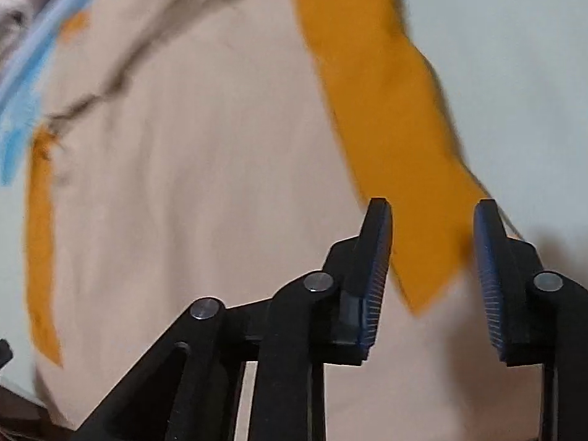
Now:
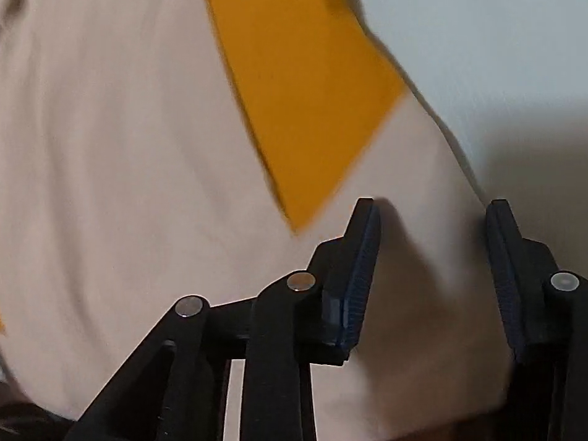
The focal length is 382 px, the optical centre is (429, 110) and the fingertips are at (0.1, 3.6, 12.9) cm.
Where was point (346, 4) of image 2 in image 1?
[454, 152]
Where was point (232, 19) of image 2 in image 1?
[362, 156]
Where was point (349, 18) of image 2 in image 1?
[457, 164]
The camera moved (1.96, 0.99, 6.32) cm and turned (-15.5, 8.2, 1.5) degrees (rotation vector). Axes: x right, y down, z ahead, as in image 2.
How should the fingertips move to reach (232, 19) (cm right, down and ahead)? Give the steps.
In image 1: (362, 156)
Lens distortion: too large to triangulate
Estimated depth ≈ 16.1 cm
Right of the camera ≈ -9.4 cm
Down from the camera ≈ -4.3 cm
From the fingertips = (right, down, depth) - fingertips = (-9.4, -4.3, 16.1) - (0.1, 3.6, 12.9) = (-9.5, -7.9, 3.2) cm
Between the fingers? no
